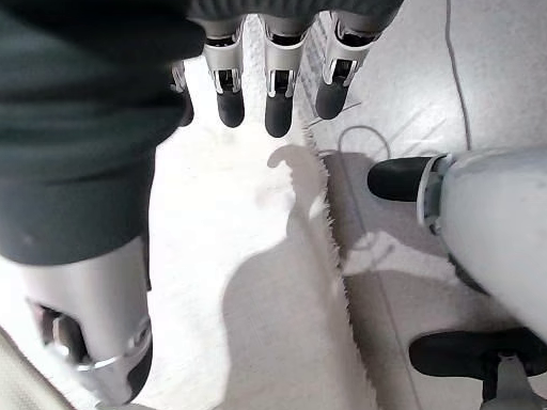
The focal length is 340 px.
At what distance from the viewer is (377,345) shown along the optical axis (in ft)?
2.023

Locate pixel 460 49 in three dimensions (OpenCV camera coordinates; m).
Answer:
(0.276, -0.232, 0.544)

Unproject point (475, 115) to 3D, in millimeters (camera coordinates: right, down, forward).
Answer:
(303, -135, 553)

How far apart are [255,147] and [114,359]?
0.279 meters

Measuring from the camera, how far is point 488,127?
1.818ft

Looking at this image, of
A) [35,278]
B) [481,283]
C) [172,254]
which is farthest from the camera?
[172,254]

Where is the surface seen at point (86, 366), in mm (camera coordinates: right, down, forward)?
(-40, 35, 68)

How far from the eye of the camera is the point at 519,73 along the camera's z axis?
0.539m

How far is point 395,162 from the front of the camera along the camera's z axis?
1.855 ft

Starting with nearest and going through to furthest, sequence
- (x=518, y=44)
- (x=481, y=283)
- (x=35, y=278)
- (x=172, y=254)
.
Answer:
(x=35, y=278)
(x=481, y=283)
(x=172, y=254)
(x=518, y=44)

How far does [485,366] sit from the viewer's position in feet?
1.715

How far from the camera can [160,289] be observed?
288mm

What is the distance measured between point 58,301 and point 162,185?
0.248 m

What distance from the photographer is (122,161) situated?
58 mm

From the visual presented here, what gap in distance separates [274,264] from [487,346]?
0.411 metres

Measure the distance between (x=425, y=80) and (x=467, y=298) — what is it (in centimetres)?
35.1

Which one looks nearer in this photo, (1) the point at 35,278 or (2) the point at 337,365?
(1) the point at 35,278

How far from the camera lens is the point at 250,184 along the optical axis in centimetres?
32.9

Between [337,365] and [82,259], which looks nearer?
[82,259]

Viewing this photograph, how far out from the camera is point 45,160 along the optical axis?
5.0 cm

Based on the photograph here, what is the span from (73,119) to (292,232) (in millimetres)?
306

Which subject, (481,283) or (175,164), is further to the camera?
(175,164)

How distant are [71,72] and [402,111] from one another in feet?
1.914
